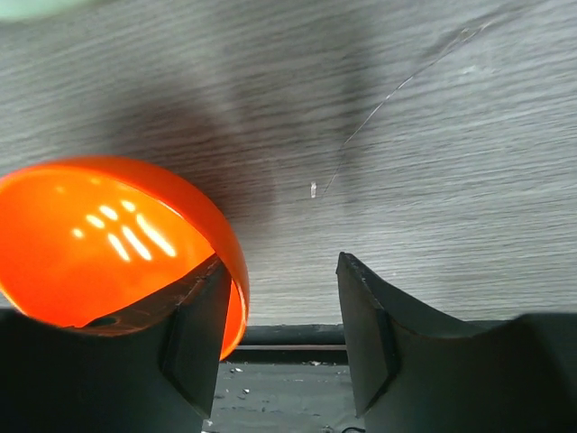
Relative to the end effector, the bowl near (99, 239) falls on the left.
The bowl near (99, 239) appears at a camera distance of 18 centimetres.
